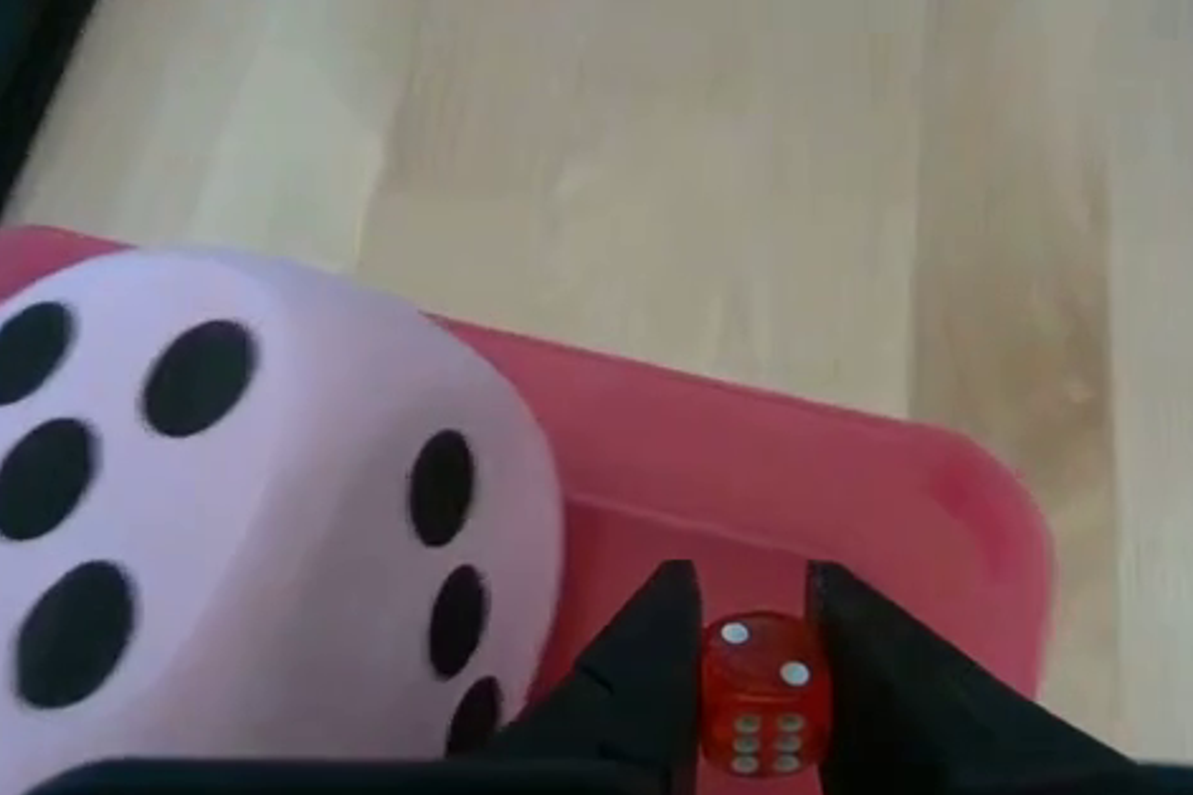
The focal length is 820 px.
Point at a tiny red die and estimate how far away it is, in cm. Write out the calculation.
Location: (758, 694)
Edges: (766, 611), (766, 776)
Span in the image = 776 - 611 = 165 px
Physical span ≈ 1.7 cm
Distance = focal length * physical span / span in the image = 820 * 1.7 / 165 = 8.4 cm
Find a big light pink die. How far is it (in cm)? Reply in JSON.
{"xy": [170, 560], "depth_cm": 8.7}
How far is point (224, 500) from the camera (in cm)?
9.0
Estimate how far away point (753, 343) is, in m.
0.19
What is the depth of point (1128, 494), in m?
0.18
